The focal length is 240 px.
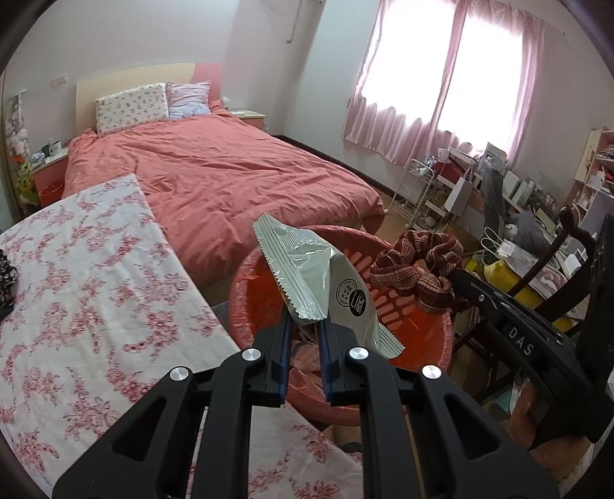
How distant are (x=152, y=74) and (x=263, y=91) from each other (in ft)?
4.73

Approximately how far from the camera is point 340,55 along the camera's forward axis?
2.06 metres

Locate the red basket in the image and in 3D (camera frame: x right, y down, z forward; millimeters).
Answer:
(430,344), at (164, 124, 265)

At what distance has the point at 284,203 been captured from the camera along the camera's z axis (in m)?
0.84

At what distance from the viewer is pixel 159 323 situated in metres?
0.18

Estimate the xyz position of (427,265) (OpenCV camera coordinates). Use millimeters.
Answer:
(102, 12, 182)

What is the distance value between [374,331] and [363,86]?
2.69 meters

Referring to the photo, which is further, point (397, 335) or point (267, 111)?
point (267, 111)

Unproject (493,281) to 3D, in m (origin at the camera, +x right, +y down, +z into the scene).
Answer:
(0.761, 0.123, 0.735)

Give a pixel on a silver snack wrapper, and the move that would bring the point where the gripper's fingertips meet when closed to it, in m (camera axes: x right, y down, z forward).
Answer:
[311,284], offset (0.003, -0.018, -0.015)

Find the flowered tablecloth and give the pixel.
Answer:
(96, 291)

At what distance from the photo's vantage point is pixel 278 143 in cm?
144.4

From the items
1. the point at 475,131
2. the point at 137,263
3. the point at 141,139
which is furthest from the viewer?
the point at 475,131

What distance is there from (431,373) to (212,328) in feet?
0.59

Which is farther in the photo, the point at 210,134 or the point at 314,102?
the point at 314,102

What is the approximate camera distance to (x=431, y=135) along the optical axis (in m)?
1.77

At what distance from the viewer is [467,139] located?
157.4cm

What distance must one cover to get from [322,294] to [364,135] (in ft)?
8.56

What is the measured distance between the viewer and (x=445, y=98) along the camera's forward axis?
4.999 ft

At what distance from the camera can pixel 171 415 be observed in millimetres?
44
